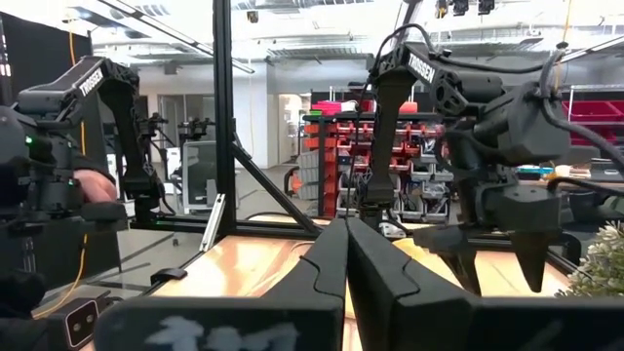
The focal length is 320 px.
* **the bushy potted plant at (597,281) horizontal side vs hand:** right
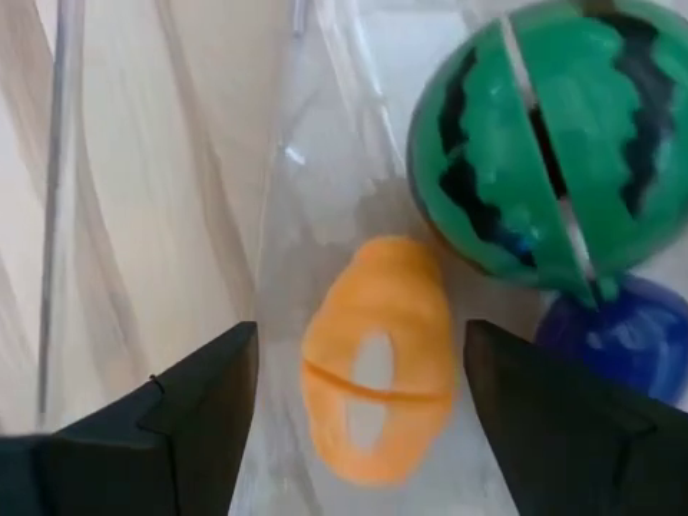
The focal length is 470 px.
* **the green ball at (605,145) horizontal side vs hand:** right
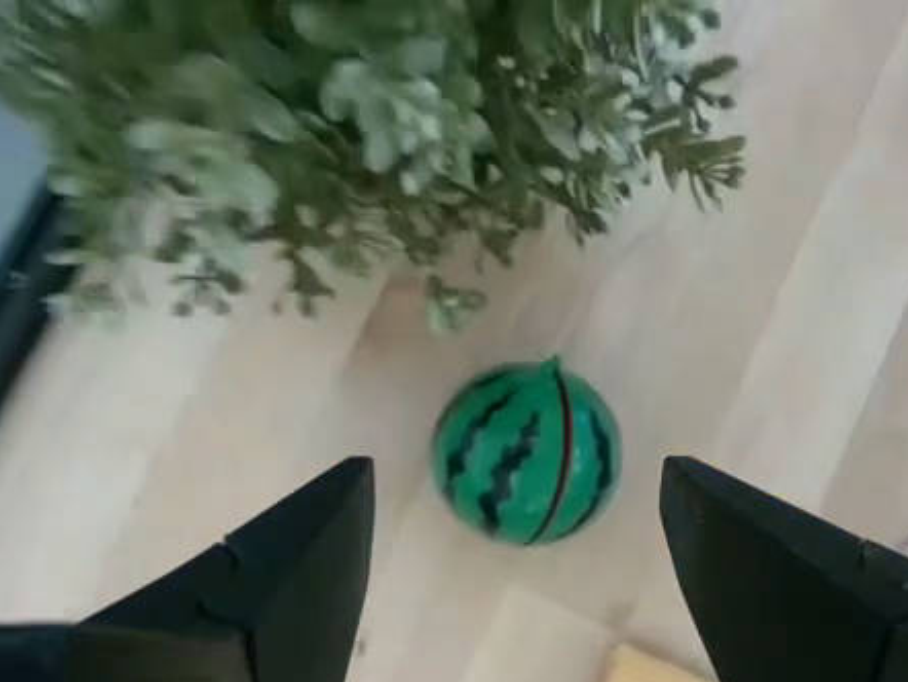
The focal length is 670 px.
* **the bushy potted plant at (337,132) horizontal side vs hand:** left
